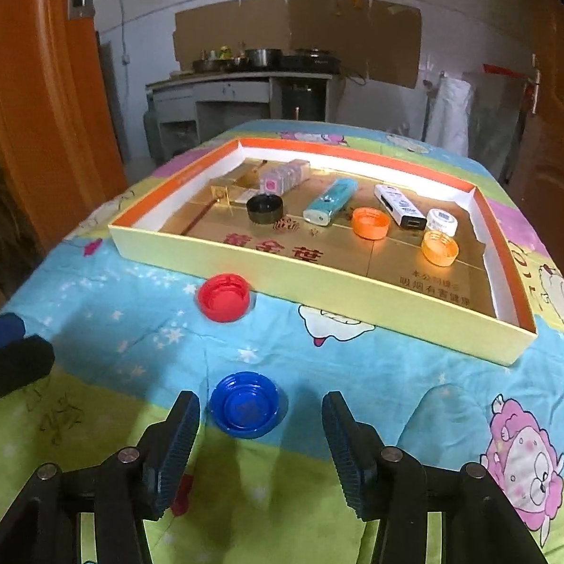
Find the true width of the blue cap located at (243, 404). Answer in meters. approximately 0.032 m
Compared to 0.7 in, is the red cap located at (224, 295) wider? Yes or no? yes
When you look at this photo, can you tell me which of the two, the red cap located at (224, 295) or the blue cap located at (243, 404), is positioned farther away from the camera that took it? the red cap
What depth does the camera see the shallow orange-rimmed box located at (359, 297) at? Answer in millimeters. approximately 150 mm
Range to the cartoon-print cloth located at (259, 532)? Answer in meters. approximately 0.097 m
